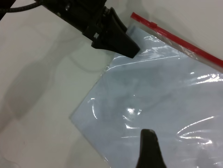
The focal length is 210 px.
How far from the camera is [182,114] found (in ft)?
1.032

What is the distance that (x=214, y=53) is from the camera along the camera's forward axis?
1.055 feet

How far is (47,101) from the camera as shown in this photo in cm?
45.7

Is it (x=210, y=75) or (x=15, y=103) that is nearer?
(x=210, y=75)

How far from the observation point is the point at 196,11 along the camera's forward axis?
357 mm

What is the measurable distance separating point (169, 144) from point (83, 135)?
0.507ft

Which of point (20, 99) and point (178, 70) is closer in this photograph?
point (178, 70)

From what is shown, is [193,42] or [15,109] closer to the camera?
[193,42]

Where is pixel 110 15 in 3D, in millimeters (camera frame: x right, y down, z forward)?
(1, -98, 299)

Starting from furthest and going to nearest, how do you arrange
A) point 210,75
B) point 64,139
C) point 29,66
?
1. point 29,66
2. point 64,139
3. point 210,75

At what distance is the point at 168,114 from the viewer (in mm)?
325

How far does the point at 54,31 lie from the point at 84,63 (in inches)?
5.55

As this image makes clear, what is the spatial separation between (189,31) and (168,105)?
0.421ft

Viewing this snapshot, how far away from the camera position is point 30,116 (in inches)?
18.31

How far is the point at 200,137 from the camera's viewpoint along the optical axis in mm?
294

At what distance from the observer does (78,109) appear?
40.9 centimetres

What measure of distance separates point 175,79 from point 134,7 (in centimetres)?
17.7

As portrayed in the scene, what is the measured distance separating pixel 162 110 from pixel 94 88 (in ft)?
0.452

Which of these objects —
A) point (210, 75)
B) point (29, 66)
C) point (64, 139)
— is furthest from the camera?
point (29, 66)

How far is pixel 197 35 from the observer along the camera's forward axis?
344mm

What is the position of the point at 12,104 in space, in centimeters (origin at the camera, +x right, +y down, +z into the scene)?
(-22.9, 4.5, 50.6)

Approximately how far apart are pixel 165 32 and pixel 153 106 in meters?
0.133

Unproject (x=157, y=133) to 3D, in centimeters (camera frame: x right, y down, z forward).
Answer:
(7.3, 7.2, 32.4)
